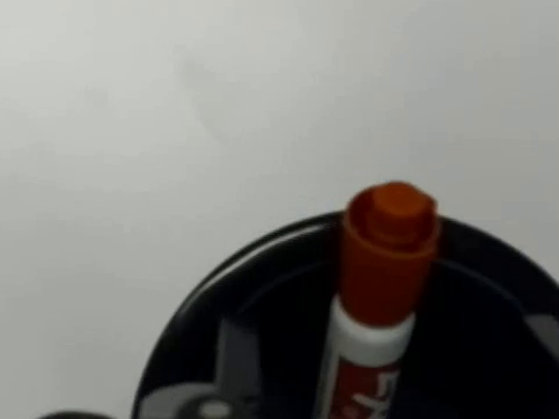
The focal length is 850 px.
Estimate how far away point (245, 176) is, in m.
0.262
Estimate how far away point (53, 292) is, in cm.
25.7
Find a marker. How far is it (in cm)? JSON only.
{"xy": [390, 221], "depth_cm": 14.9}
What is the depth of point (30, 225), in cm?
25.8
